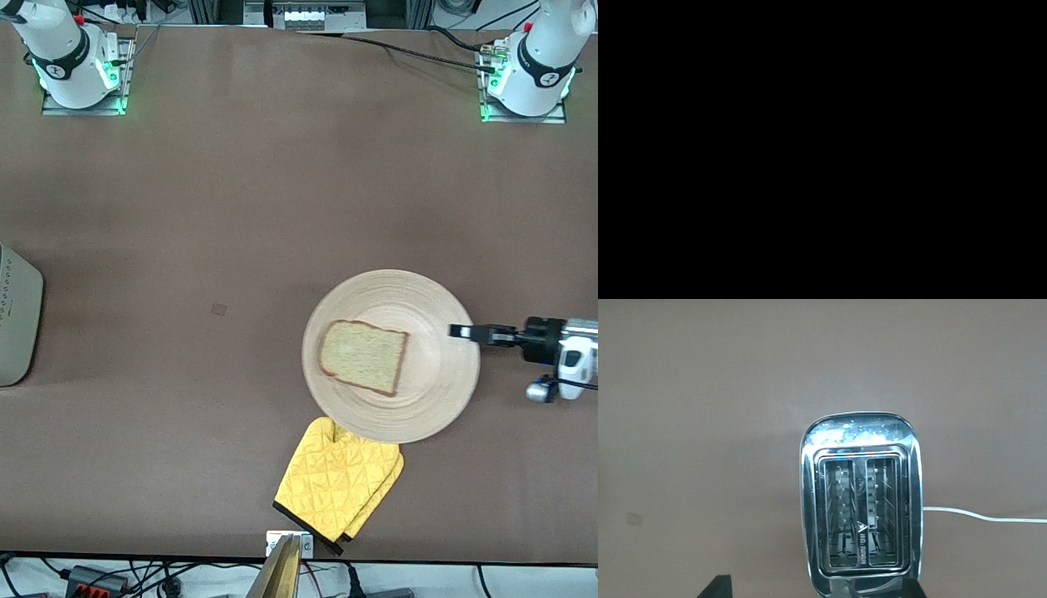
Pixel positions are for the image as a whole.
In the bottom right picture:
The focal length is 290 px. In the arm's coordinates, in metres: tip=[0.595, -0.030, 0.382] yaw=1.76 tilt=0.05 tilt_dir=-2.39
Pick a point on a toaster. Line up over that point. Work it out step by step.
Toaster: pixel (859, 512)
Where the gripper would land: (835, 503)
Gap right in the picture ≈ 0.033 m
Gap up in the picture ≈ 0.003 m
Picture right, in the arm's axes = (cos(yaw), sin(yaw)) = (cos(1.76), sin(1.76)) = (-0.188, 0.982)
Picture up, in the arm's axes = (-sin(yaw), cos(yaw)) = (-0.982, -0.188)
Move = gap right · picture right + gap up · picture up = 0.033 · (-0.188, 0.982) + 0.003 · (-0.982, -0.188) = (-0.009, 0.032) m
New position = tip + move = (0.595, -0.030) + (-0.009, 0.032) = (0.586, 0.002) m
Distance to move = √((-0.009)² + 0.032²) = 0.033 m
Already lined up (within 0.02 m)? 0.033 ≥ 0.02, so no
